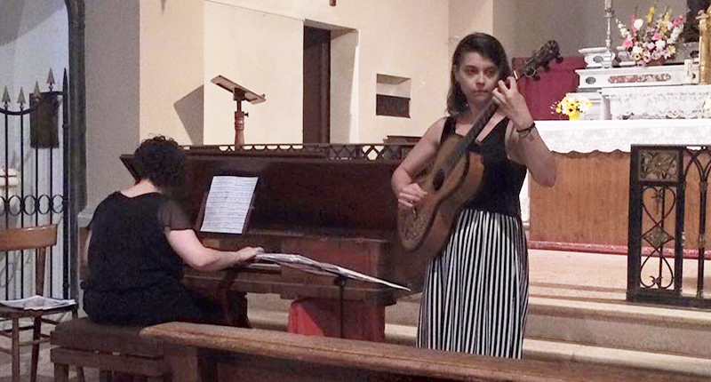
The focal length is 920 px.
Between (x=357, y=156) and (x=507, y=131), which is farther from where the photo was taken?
(x=357, y=156)

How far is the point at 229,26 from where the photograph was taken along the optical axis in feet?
24.4

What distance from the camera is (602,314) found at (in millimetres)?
4441

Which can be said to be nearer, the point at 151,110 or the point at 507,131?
the point at 507,131

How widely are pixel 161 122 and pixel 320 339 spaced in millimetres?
4652

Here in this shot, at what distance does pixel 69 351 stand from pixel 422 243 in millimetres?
1665

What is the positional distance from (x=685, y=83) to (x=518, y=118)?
550cm

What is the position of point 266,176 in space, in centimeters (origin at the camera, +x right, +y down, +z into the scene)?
(-43, -7, 446)

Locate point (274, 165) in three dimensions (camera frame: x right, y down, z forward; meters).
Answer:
(-0.39, -0.12, 4.43)

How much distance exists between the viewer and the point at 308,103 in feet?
30.1

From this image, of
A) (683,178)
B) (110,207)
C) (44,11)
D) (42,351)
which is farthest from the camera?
(44,11)

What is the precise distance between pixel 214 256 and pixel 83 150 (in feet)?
11.1

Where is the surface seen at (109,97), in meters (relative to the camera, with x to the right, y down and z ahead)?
(-1.76, -0.67, 6.55)

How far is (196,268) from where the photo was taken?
11.7 ft

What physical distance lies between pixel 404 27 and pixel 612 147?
12.3ft

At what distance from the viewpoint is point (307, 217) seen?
14.4 ft

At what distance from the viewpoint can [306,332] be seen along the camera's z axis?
373 centimetres

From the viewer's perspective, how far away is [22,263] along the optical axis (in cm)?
646

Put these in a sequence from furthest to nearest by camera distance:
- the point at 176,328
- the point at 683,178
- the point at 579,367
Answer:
the point at 683,178 > the point at 176,328 > the point at 579,367

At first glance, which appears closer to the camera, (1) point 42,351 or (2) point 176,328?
(2) point 176,328

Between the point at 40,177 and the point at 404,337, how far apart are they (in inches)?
140

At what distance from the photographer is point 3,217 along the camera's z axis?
6.87m

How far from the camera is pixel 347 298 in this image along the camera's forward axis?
3.39 meters
